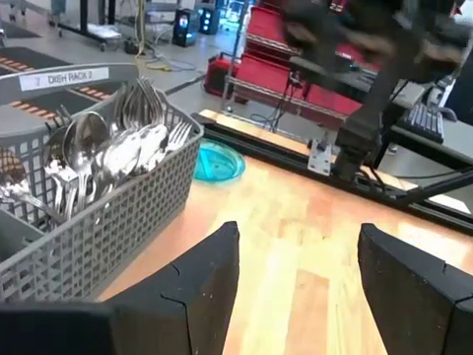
From the camera, how far is the utensil at <8, 177>? Round it.
Answer:
0.25 meters.
What lateral offset separates the handle at <6, 89> from the gripper's fingertips? Round it.
Answer:
0.22 meters to the left.
Does aligning the hand with the utensil at <8, 177> involve moving right? True or false?
Answer:
False.
